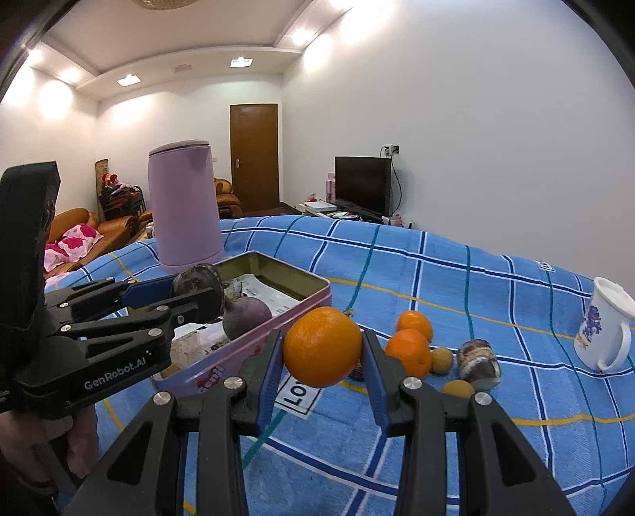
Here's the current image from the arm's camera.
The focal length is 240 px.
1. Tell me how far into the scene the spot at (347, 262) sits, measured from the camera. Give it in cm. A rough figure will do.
Close to 37 cm.
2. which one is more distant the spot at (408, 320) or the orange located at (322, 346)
That's the spot at (408, 320).
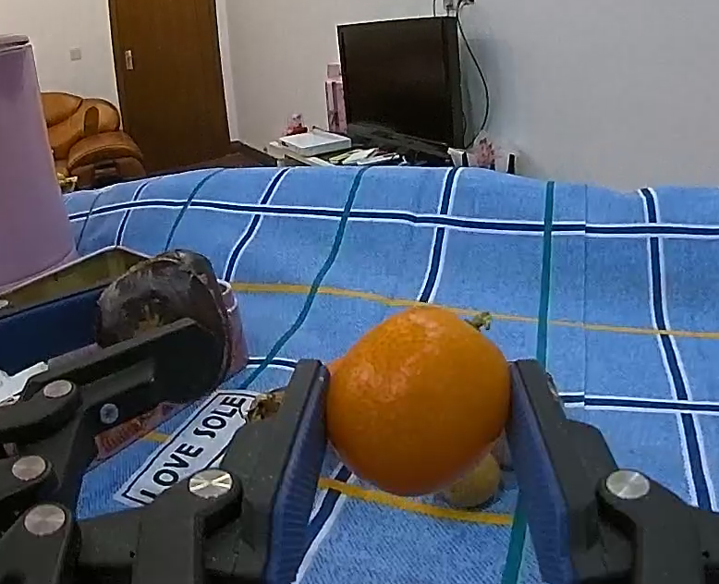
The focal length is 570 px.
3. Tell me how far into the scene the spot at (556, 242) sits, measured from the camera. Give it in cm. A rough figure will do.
Close to 37 cm.
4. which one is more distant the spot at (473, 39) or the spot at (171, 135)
That's the spot at (171, 135).
